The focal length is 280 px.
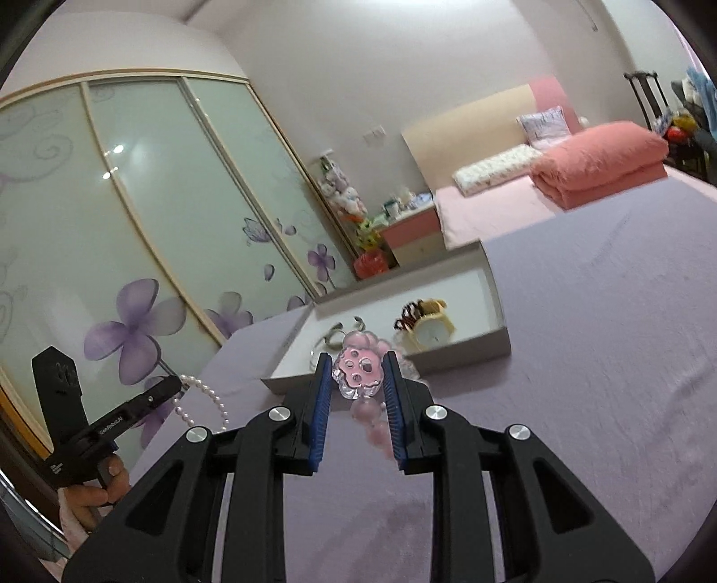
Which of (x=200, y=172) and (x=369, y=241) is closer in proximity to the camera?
(x=200, y=172)

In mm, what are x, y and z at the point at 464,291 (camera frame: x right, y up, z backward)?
(142, -1, -353)

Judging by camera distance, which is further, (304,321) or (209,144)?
(209,144)

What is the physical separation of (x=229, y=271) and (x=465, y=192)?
4.896 feet

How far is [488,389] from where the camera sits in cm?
21.2

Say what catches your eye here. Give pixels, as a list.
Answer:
- pink bead bracelet (359, 370)
- pearls (211, 393)

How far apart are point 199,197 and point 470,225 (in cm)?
140.9

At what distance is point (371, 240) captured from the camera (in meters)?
2.26

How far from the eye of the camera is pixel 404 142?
77.95 inches

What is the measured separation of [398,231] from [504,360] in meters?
1.88

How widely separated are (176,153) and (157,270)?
2.385ft

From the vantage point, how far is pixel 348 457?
0.23 m

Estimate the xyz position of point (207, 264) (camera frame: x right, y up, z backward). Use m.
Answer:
(-0.718, 0.126, -1.176)

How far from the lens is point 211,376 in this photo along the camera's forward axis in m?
0.58

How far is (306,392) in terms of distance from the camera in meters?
0.09

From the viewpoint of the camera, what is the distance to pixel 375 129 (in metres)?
1.98

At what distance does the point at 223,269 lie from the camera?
1262 millimetres

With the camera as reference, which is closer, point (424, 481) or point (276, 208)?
point (424, 481)
